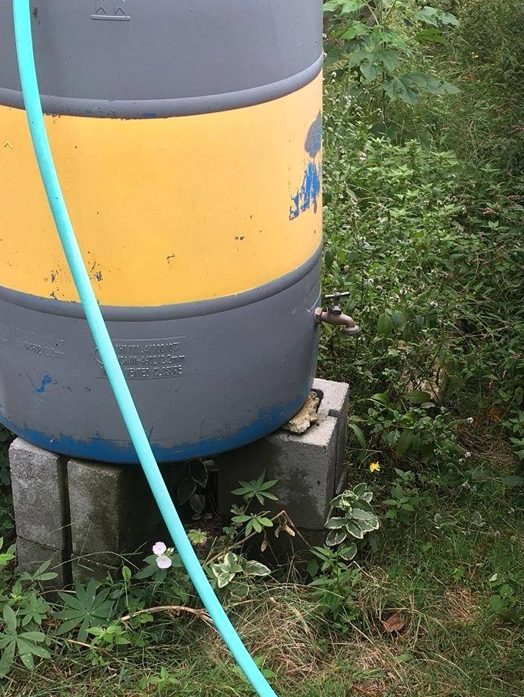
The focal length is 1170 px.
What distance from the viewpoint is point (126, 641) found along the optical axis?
2.39 meters

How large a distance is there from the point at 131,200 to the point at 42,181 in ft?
0.52

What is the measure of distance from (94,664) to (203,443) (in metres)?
0.50

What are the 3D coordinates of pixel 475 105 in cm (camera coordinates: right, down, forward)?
(92, -104, 505)

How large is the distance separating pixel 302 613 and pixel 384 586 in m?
0.22

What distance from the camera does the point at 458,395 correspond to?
3220 millimetres

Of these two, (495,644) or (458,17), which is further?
(458,17)

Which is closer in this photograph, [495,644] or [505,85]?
[495,644]

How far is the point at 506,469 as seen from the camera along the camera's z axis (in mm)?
2978

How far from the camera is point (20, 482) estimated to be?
8.35ft

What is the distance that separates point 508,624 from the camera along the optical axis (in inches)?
97.2

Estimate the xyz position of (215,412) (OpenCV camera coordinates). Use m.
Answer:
(-0.09, 0.13, 2.37)

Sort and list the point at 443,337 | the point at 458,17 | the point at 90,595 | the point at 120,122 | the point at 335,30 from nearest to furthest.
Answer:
the point at 120,122, the point at 90,595, the point at 443,337, the point at 335,30, the point at 458,17

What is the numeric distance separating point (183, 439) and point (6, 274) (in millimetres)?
465

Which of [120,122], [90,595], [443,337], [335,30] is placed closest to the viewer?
[120,122]

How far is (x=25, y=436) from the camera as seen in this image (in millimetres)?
2481

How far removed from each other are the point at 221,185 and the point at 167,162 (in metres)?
0.12

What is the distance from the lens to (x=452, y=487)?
2.88 meters

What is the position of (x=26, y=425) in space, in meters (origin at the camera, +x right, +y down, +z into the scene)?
(-0.48, 0.16, 2.44)

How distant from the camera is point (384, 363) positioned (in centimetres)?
317

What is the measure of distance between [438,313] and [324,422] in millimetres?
840

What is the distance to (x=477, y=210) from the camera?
4.14 meters
